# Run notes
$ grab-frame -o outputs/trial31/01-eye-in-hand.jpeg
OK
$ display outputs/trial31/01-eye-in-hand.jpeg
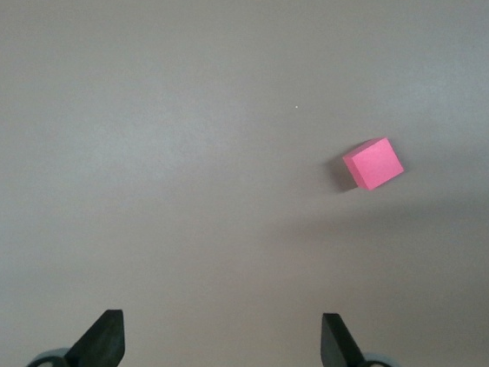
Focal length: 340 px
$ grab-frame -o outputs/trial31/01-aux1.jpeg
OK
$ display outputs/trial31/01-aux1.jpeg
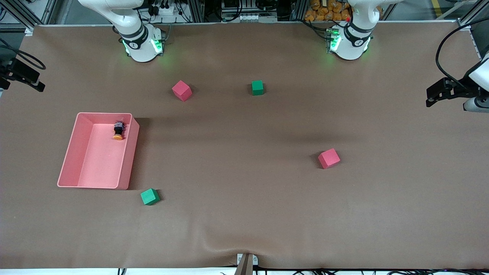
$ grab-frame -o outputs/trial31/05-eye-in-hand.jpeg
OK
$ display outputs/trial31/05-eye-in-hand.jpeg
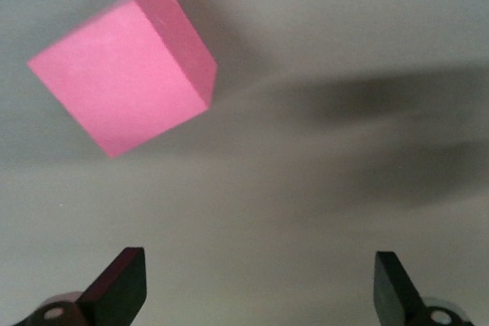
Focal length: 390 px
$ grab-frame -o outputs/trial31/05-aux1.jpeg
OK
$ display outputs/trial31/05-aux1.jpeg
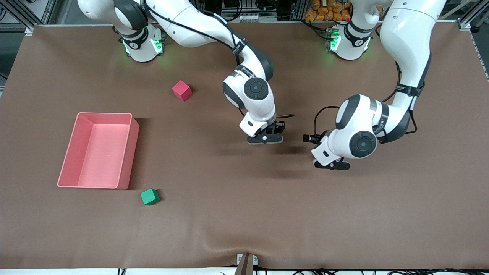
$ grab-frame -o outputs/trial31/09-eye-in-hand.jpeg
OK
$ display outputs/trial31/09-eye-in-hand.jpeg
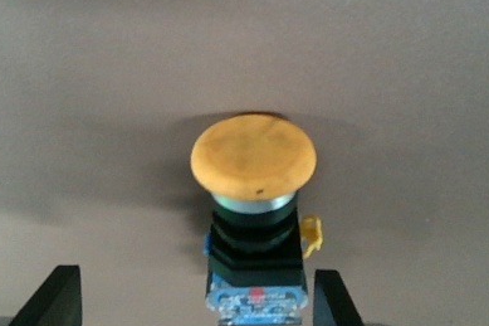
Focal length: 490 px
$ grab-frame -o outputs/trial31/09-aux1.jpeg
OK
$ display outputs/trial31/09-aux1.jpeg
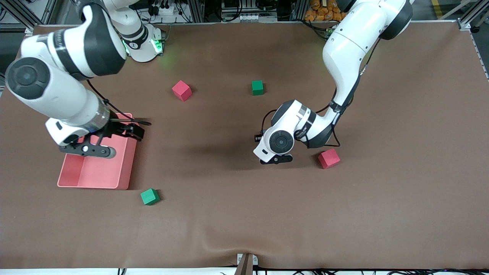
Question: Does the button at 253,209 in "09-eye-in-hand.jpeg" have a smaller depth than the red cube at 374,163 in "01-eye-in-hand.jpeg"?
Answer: yes

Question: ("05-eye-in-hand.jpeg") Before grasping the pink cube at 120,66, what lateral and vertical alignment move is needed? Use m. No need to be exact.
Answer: 0.06 left; 0.09 up

